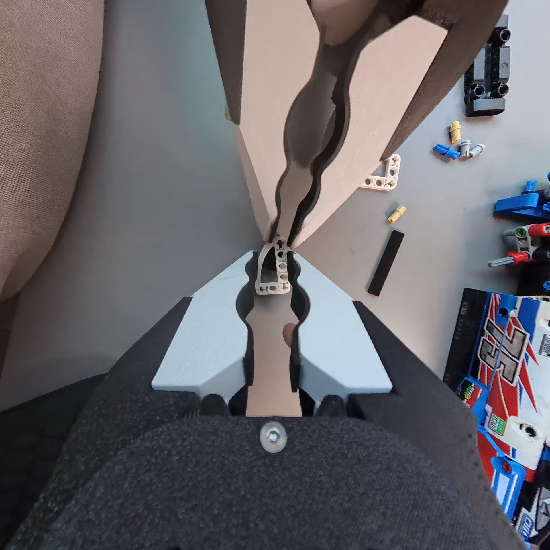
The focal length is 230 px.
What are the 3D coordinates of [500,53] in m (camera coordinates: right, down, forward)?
(0.144, -0.142, 0.148)

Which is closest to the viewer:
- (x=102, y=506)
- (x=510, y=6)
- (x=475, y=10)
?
(x=102, y=506)

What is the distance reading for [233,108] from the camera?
88 millimetres

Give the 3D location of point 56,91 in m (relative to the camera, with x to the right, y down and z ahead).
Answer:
(-0.110, -0.092, 0.116)

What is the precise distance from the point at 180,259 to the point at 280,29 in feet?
0.424

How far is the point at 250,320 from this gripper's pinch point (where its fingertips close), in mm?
53

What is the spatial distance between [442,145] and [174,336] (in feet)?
0.647

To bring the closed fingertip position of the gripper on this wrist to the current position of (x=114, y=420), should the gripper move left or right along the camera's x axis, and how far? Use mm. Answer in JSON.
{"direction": "left", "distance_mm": 39}

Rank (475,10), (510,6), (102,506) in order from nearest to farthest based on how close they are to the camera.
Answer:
(102,506)
(475,10)
(510,6)

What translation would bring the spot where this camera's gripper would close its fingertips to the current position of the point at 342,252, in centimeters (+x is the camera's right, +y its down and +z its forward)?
(4.8, -0.2, 1.2)

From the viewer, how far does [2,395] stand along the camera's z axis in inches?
6.45

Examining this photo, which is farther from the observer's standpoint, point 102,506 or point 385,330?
point 385,330

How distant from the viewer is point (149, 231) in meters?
0.158

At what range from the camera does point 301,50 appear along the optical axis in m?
0.078

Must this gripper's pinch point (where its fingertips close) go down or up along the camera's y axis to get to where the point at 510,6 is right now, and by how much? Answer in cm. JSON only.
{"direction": "up", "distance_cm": 16.3}

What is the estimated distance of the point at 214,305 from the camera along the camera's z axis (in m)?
0.091

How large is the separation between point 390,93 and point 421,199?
10.1 cm

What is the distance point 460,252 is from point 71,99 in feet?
0.853

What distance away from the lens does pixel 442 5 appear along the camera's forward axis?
0.070m

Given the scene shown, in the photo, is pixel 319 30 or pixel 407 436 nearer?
pixel 407 436

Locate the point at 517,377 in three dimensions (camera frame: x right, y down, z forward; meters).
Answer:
(0.147, 0.062, 0.140)

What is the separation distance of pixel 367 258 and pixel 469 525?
0.467 feet

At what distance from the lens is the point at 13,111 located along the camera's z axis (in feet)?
0.338

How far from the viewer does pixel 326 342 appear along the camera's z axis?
76 mm

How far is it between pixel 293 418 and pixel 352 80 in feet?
0.355

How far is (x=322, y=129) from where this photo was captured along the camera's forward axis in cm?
15.6

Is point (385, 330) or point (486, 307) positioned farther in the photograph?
point (486, 307)
